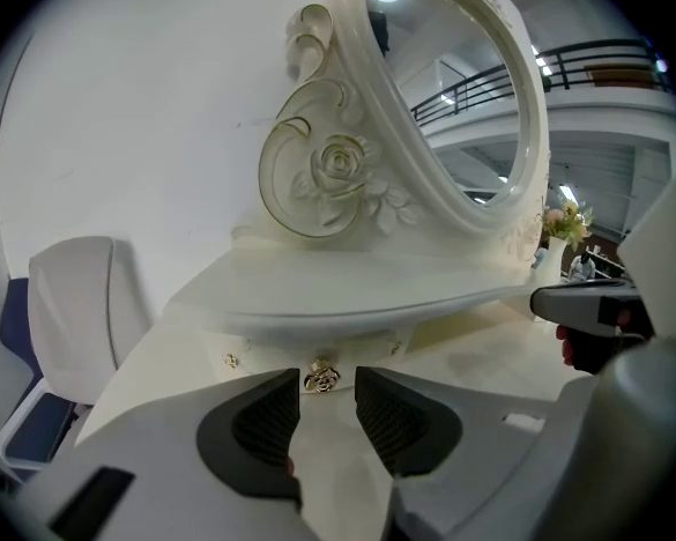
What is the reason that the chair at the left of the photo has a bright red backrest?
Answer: The backrest is light grey, not red.
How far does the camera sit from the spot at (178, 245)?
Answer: Approx. 18.5 centimeters
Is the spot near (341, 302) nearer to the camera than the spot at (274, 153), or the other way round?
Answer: The spot near (341, 302)
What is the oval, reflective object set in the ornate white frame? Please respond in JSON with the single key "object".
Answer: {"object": "mirror"}
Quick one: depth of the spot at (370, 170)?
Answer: Approx. 18.8 centimeters
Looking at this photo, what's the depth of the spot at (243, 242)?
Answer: Approx. 18.3 centimeters
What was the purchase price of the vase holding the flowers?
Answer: The price of the vase cannot be determined from the photo.
